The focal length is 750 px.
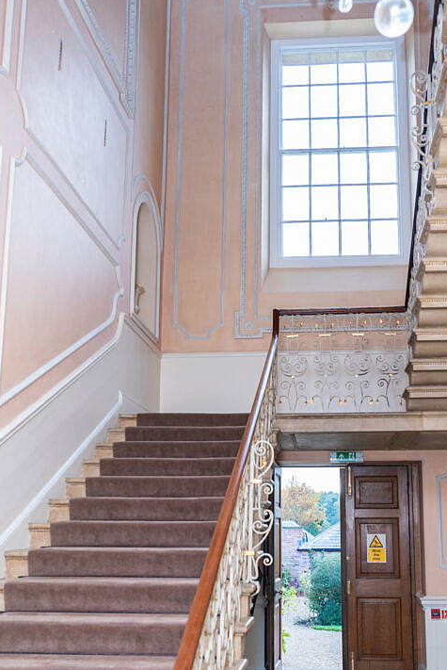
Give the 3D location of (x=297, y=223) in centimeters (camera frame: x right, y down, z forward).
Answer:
(96, -142, 967)

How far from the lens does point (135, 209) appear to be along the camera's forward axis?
7.98 metres

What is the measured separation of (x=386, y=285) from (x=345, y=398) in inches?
92.1

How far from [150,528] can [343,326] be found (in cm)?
355

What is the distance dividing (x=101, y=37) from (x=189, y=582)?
489cm

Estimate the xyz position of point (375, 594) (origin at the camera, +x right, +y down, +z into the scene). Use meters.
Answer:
(1.78, 3.04, 8.65)

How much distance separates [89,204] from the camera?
6409 millimetres

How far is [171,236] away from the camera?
9251mm

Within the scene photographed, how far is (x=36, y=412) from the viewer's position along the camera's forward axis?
5.10 m

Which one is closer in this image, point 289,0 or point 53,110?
point 53,110

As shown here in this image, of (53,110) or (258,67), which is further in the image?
(258,67)

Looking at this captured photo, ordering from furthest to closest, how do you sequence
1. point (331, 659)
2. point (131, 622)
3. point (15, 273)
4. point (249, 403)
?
point (331, 659)
point (249, 403)
point (15, 273)
point (131, 622)

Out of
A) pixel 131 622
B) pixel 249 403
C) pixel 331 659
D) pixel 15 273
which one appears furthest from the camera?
pixel 331 659

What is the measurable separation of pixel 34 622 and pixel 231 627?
3.53ft

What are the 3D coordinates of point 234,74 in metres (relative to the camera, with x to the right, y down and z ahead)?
(0.15, -3.29, 9.65)

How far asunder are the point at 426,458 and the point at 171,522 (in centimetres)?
447

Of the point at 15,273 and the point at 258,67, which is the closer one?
the point at 15,273

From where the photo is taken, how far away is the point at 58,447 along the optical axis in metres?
5.54

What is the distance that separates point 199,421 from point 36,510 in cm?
231

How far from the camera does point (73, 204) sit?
235 inches

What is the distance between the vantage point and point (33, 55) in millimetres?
5235

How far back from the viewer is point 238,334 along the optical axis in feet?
29.1

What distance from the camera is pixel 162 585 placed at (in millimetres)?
4245
